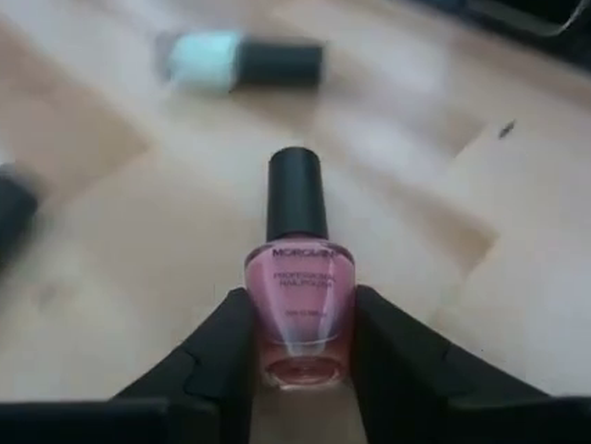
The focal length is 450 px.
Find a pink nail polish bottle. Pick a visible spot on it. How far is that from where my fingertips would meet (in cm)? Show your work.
Where the fingertips would meet: at (304, 306), depth ≈ 11.0 cm
Pink nail polish bottle: at (297, 267), depth ≈ 9.8 cm
Forward = object depth − fingertip depth = 9.8 − 11.0 = -1.2 cm
Right of the fingertips ≈ -0.2 cm
Down from the fingertips ≈ -1.1 cm
Total distance = √(forward² + right² + down²) = √((-1.2)² + (-0.2)² + (-1.1)²) = 1.6 cm
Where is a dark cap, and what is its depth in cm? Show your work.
Pixel: (276, 64)
Edges: (238, 62), (322, 64)
Size in pixels = √((322 − 238)² + (64 − 62)²) = 84 px
Physical size ≈ 3.0 cm
Depth = focal length × physical size / size in pixels = 450 × 3.0 / 84 = 16.1 cm
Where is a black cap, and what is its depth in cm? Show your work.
Pixel: (294, 211)
Edges: (269, 194), (323, 192)
Size in pixels = √((323 − 269)² + (194 − 192)²) = 54 px
Physical size ≈ 1.4 cm
Depth = focal length × physical size / size in pixels = 450 × 1.4 / 54 = 11.7 cm
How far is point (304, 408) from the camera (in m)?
0.096
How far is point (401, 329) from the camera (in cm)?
8.1
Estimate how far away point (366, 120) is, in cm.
15.5
